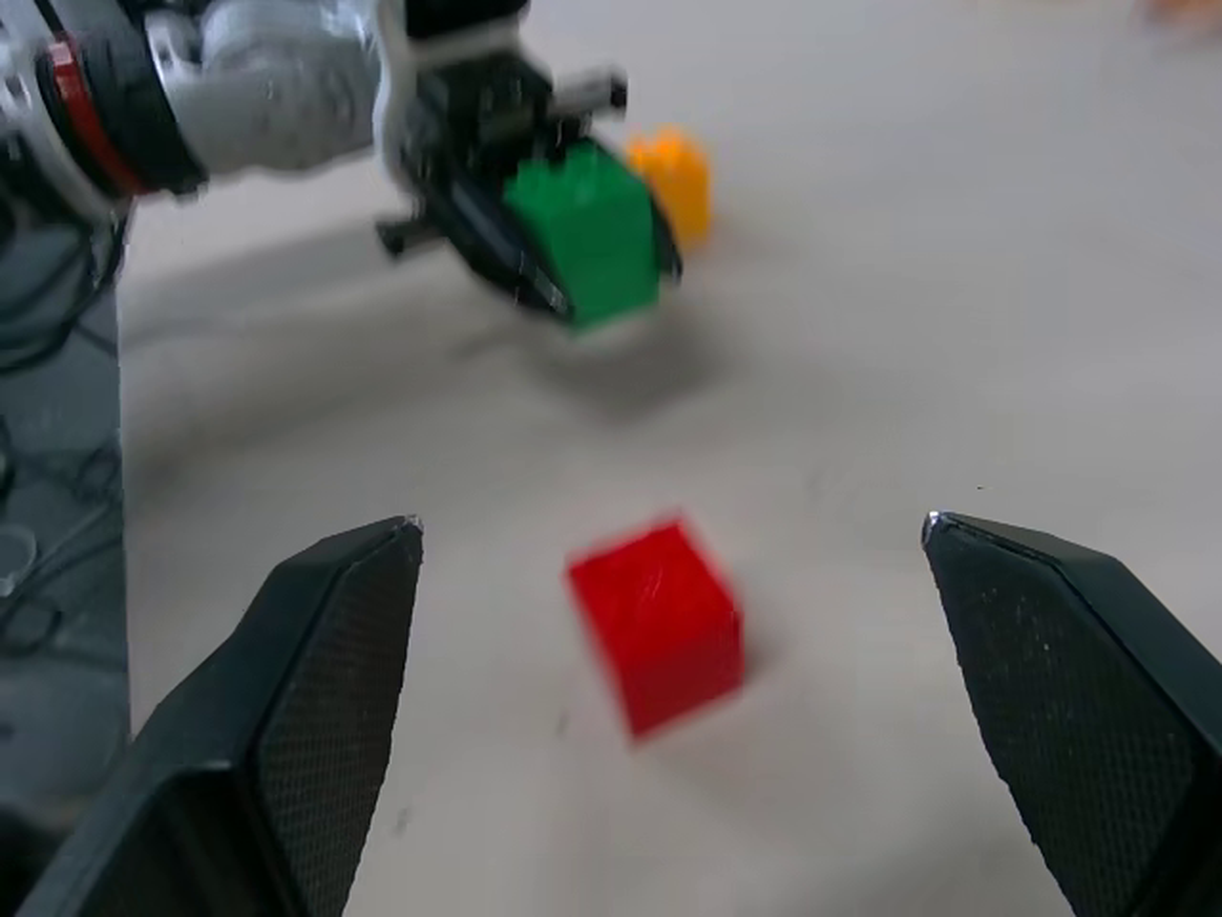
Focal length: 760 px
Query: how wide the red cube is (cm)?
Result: 2.9
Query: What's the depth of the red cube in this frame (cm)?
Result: 15.8
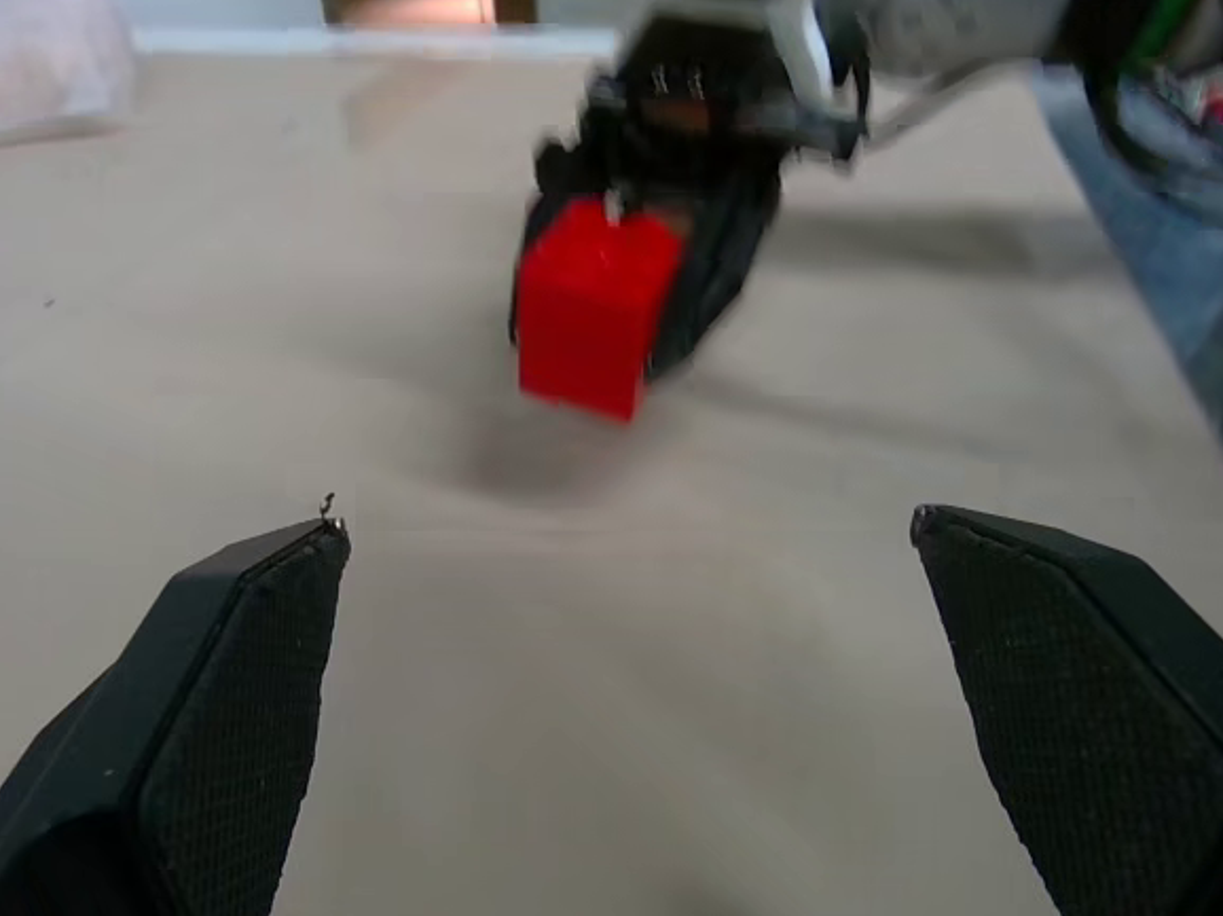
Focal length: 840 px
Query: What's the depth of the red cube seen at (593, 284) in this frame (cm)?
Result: 18.4
